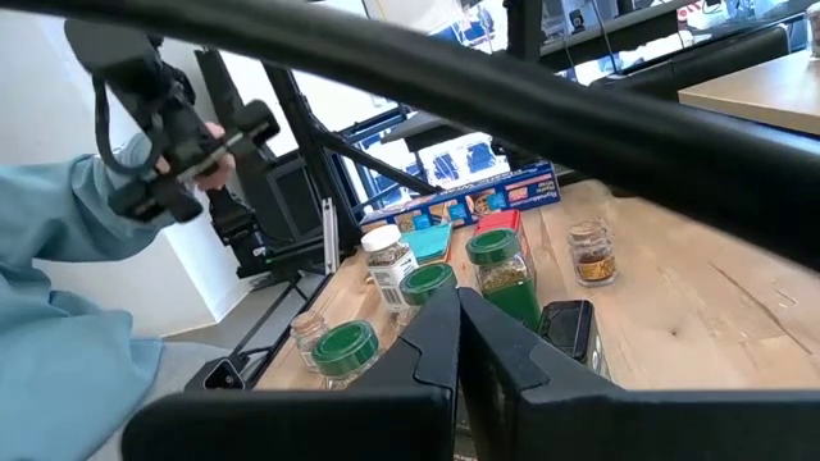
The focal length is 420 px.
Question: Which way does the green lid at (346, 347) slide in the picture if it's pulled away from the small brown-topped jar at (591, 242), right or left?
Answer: Left

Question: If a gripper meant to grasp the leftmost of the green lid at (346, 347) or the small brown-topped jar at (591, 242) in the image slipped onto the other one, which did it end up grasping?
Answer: The small brown-topped jar

